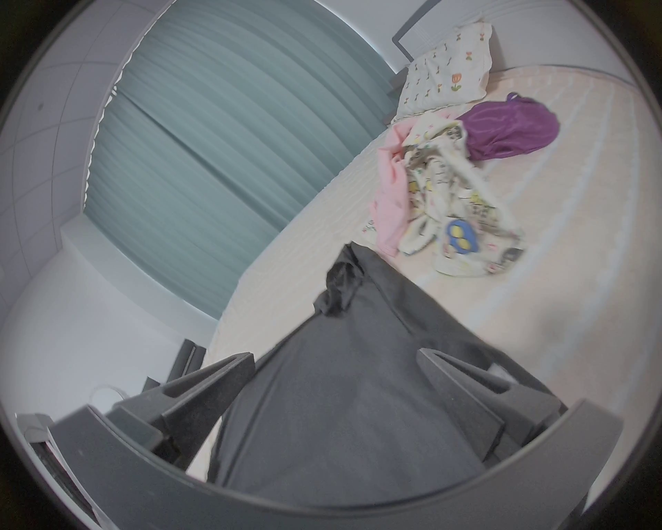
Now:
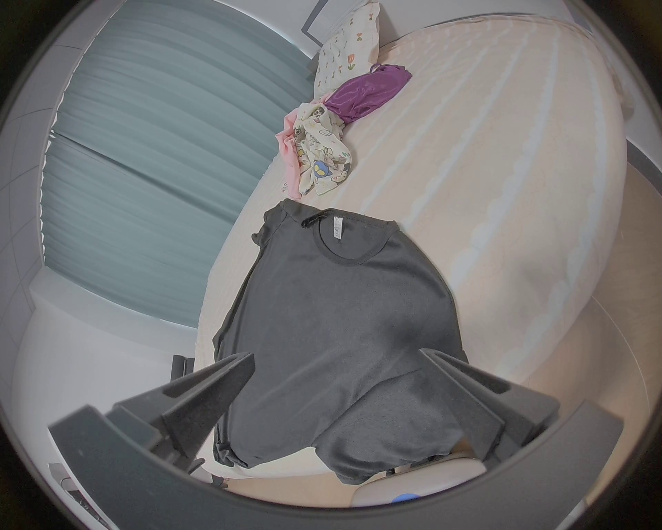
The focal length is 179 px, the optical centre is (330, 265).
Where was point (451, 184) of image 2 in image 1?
out of view
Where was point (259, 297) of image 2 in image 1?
[301, 389]
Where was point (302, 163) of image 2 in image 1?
[414, 204]
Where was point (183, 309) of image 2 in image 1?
[208, 298]
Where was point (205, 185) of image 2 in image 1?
[259, 183]
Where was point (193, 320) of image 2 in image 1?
[216, 311]
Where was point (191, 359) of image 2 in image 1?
[201, 349]
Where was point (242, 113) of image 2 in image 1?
[313, 116]
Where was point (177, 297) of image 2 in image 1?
[204, 285]
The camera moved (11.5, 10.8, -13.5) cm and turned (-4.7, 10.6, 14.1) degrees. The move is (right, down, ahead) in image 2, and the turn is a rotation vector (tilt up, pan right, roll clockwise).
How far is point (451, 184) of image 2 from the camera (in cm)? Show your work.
In image 1: out of view, so can't triangulate
Estimated depth ~ 15.4 cm
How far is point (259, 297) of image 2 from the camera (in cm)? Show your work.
In image 1: (301, 389)
Lens distortion: too large to triangulate
Estimated depth ~ 38.1 cm
